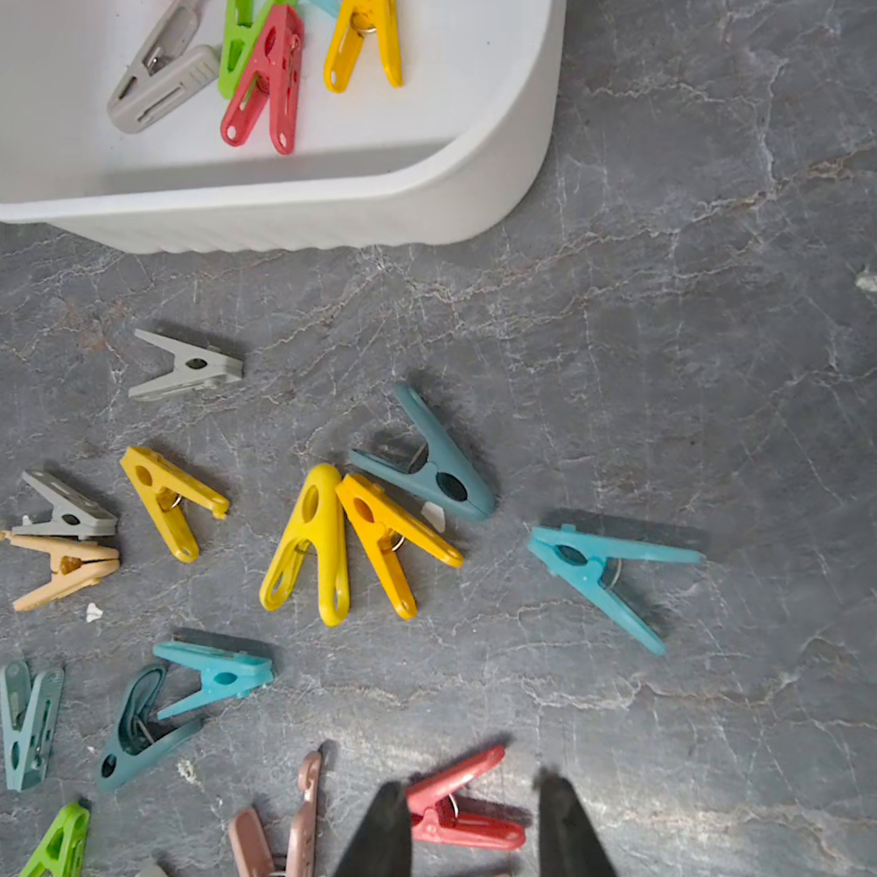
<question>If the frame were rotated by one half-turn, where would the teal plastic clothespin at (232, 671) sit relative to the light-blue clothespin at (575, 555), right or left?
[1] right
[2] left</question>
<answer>1</answer>
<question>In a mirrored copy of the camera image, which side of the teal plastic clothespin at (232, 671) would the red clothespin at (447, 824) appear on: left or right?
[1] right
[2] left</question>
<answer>2</answer>
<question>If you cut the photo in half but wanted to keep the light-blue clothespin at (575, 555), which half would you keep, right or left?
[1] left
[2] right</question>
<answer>2</answer>
